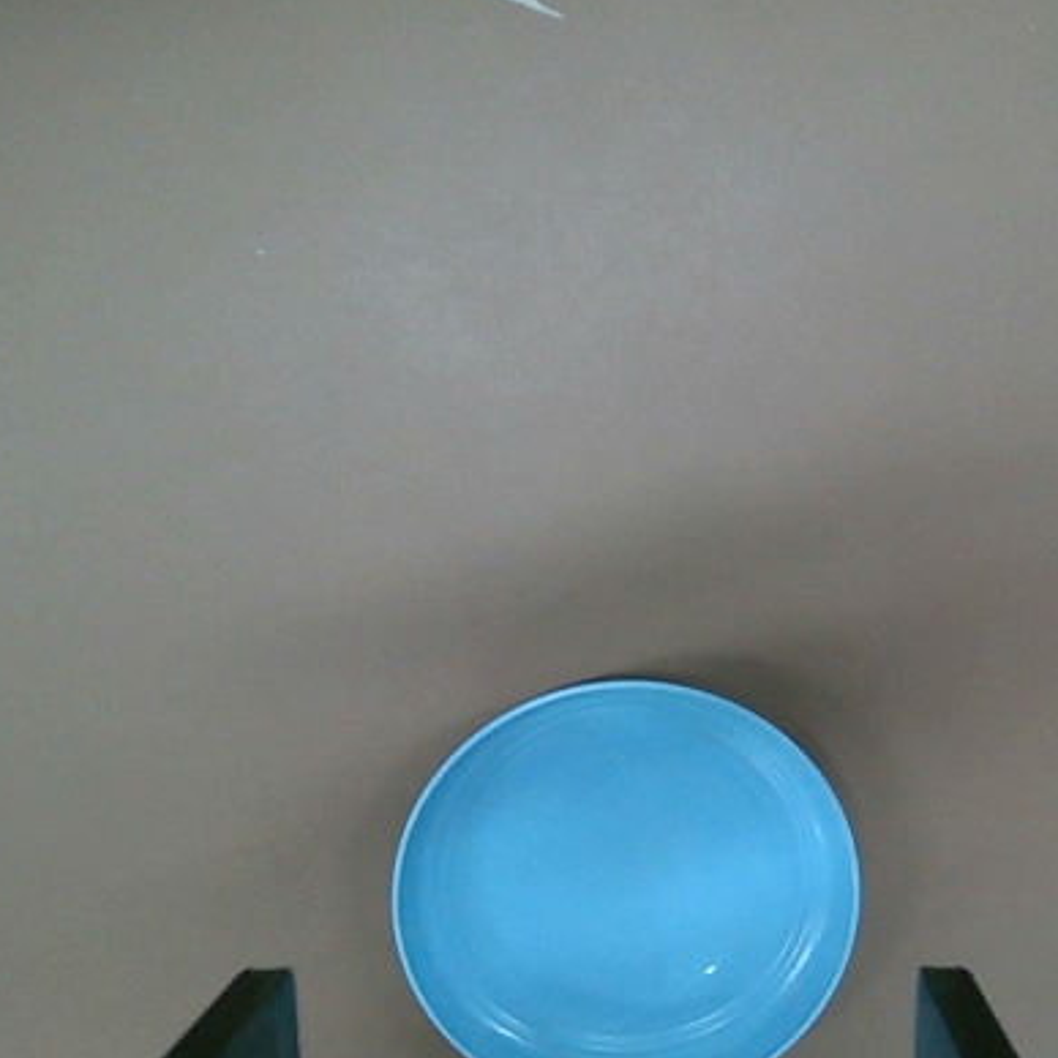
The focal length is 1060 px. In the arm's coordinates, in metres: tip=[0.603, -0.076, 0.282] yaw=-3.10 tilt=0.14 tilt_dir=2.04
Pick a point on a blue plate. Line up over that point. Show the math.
Blue plate: pixel (628, 887)
Spot straight below the gripper: (612, 596)
Offset right in the picture ≈ 0.003 m
Offset up in the picture ≈ -0.130 m
Picture right, in the arm's axes = (cos(yaw), sin(yaw)) = (cos(-3.10), sin(-3.10)) = (-0.999, -0.042)
Picture up, in the arm's axes = (-sin(yaw), cos(yaw)) = (0.042, -0.999)
Move = offset right * picture right + offset up * picture up = 0.003 * (-0.999, -0.042) + (-0.130) * (0.042, -0.999) = (-0.008, 0.130) m
Goal = tip + move = (0.603, -0.076) + (-0.008, 0.130) = (0.595, 0.054) m
Distance to move = sqrt((-0.008)^2 + 0.130^2) = 0.130 m
Already lined up (within 0.02 m)? 0.130 >= 0.02, so no
